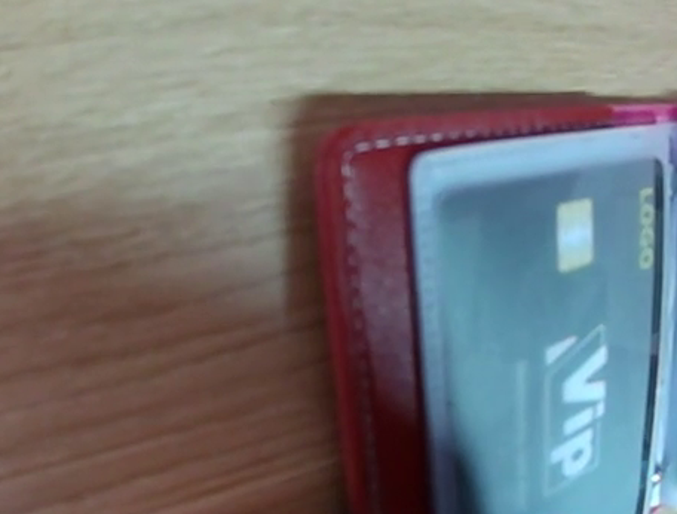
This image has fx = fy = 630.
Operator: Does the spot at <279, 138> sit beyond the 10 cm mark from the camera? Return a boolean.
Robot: false
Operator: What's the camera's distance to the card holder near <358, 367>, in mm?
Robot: 84 mm
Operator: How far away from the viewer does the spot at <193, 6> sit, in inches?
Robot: 2.8 in
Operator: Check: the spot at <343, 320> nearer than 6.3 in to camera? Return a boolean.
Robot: true
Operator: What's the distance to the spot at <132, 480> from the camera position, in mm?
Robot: 79 mm
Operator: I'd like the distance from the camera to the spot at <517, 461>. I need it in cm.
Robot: 9.8 cm
